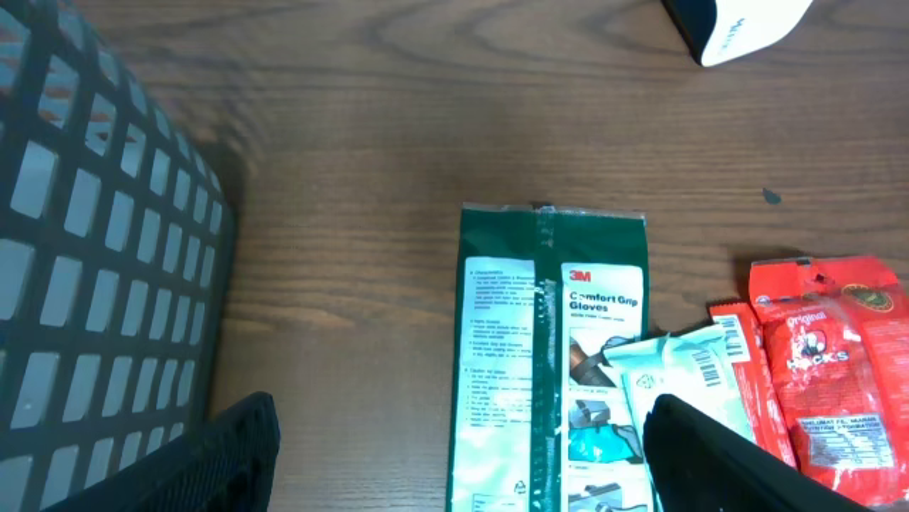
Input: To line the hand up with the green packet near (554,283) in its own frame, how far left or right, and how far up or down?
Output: 69 mm to the right, 91 mm down
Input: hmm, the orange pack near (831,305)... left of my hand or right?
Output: right
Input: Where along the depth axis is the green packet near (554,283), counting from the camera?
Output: 331 mm
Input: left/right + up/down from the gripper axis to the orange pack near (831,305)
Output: 249 mm to the right, 91 mm down
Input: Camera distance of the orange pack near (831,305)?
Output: 304 mm
